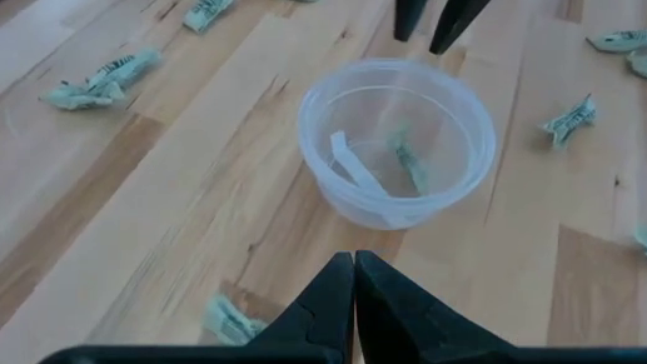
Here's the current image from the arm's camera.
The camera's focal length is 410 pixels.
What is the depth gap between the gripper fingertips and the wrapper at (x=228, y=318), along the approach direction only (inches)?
around 3.0 in

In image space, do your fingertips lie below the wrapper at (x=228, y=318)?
no

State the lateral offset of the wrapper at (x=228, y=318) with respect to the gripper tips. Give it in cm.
5.8 cm left

